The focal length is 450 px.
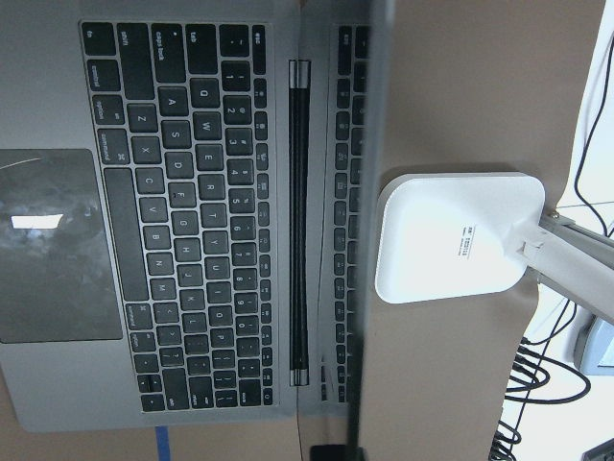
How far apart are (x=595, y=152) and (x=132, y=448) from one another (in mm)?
654

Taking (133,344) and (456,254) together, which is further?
(456,254)

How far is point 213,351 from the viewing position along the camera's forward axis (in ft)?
1.202

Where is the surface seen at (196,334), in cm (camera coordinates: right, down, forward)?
(-8.8, 8.1, 35.4)

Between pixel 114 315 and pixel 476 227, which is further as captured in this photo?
pixel 476 227

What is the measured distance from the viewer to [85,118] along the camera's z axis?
0.275m

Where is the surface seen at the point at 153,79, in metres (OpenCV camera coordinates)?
(-0.095, -0.095, 0.277)

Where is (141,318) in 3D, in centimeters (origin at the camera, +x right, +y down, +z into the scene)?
(-12.5, 6.5, 33.6)

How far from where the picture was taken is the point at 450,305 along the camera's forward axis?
0.458 meters

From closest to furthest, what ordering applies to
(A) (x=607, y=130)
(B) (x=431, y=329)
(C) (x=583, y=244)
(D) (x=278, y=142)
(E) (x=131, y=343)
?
(D) (x=278, y=142), (E) (x=131, y=343), (C) (x=583, y=244), (B) (x=431, y=329), (A) (x=607, y=130)

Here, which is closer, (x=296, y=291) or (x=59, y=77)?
(x=59, y=77)

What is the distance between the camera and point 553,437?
0.823 metres

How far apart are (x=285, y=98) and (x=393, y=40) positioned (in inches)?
3.94

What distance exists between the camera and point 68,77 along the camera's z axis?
0.869ft

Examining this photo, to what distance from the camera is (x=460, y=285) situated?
0.425m

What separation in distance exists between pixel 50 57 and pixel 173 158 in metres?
0.089

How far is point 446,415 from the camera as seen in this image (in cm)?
52.5

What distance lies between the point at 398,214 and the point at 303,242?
0.087 meters

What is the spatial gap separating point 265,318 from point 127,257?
4.66 inches

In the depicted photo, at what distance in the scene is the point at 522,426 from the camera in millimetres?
771

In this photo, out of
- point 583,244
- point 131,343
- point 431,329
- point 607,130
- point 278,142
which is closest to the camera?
point 278,142

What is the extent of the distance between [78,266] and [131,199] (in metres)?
0.062

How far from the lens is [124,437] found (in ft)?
1.251
